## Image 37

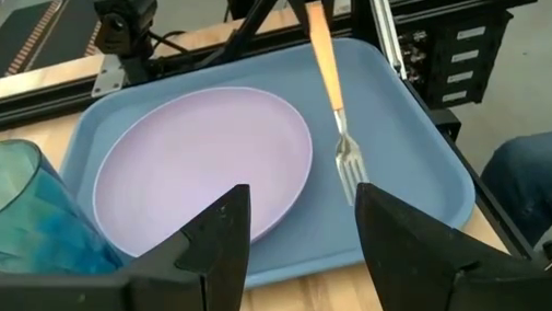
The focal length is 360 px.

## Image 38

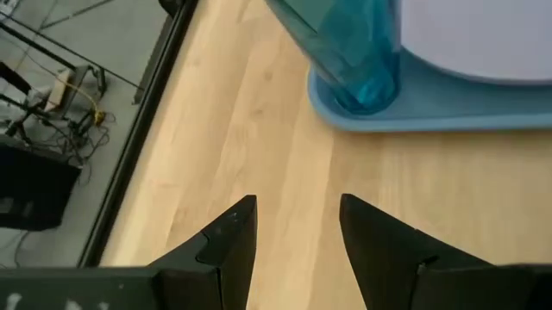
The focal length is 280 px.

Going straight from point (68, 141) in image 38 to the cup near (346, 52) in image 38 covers 256.8 cm.
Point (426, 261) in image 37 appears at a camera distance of 6.8 cm.
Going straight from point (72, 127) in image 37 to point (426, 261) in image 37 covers 58.2 cm.
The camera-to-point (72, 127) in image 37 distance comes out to 53.5 cm.
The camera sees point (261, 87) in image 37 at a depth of 51.3 cm.
